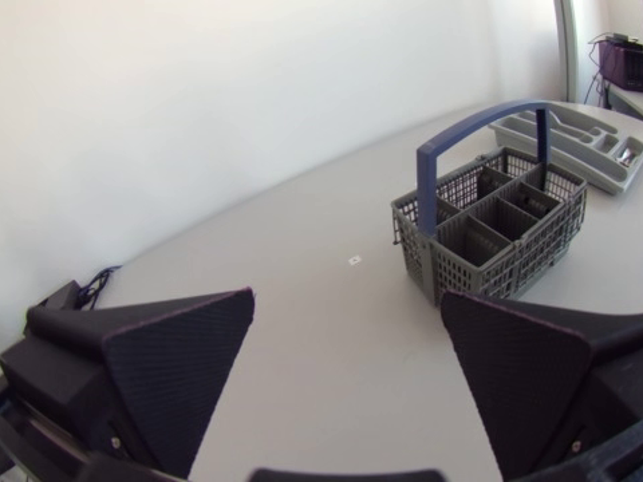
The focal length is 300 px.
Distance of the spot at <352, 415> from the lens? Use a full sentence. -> The camera sees the spot at <352, 415> at a depth of 28.5cm.
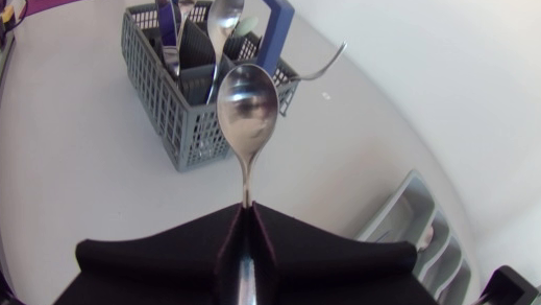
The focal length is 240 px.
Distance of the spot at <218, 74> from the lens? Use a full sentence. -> The camera sees the spot at <218, 74> at a depth of 24.7cm.
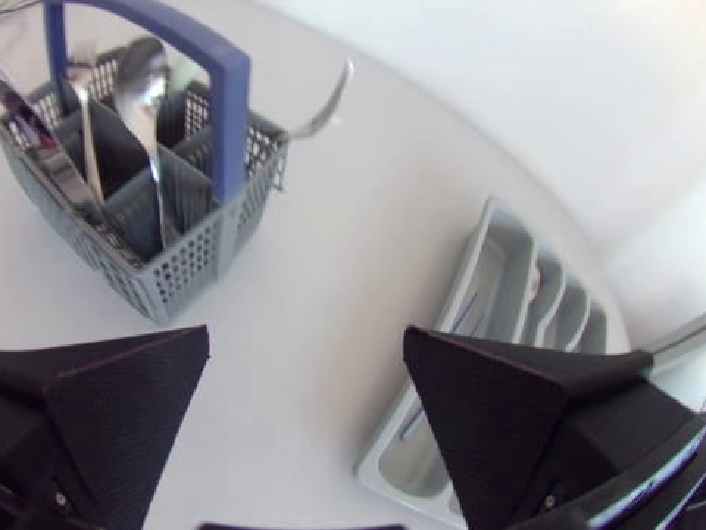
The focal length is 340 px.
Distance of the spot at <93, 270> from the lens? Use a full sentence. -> The camera sees the spot at <93, 270> at a depth of 23.1cm.
